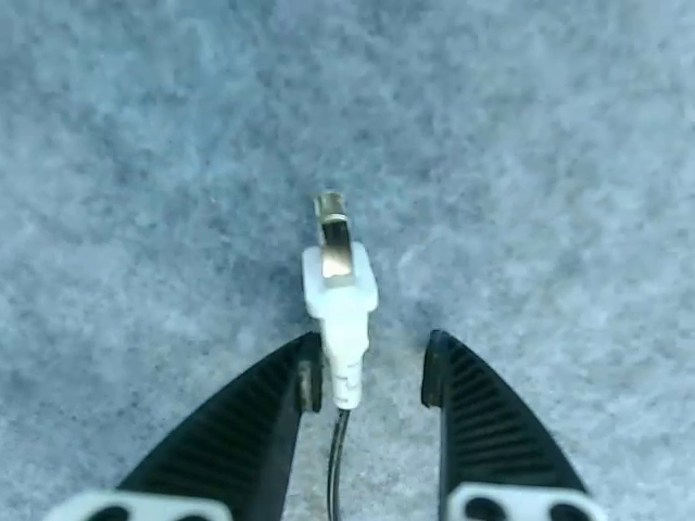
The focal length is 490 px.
Question: The plug @ 340,288 is how far from pixel 318,63?
(A) 29 millimeters
(B) 43 millimeters
Answer: B

Question: How far are pixel 117,468 and pixel 516,443 from each other?
(A) 65 millimeters
(B) 115 millimeters
(C) 37 millimeters
Answer: B

Question: What's the depth to the plug @ 340,288?
(A) 96 millimeters
(B) 144 millimeters
Answer: A

Question: Which is nearer to the camera, would you say: pixel 117,468 or pixel 326,230?
(A) pixel 117,468
(B) pixel 326,230
Answer: B

Question: how far away is pixel 75,178 from pixel 529,211
(A) 98 millimeters
(B) 412 millimeters
(C) 158 millimeters
(D) 255 millimeters
Answer: A

Question: Distance of pixel 516,443 from the lens?
(A) 296 millimeters
(B) 89 millimeters
(C) 162 millimeters
(D) 539 millimeters
Answer: B

Question: For this image, determine the depth of pixel 75,178.
(A) 205 millimeters
(B) 106 millimeters
Answer: B

Question: Need depth of pixel 280,193 from the camera.
(A) 1097 millimeters
(B) 106 millimeters
(C) 503 millimeters
(D) 230 millimeters
Answer: B

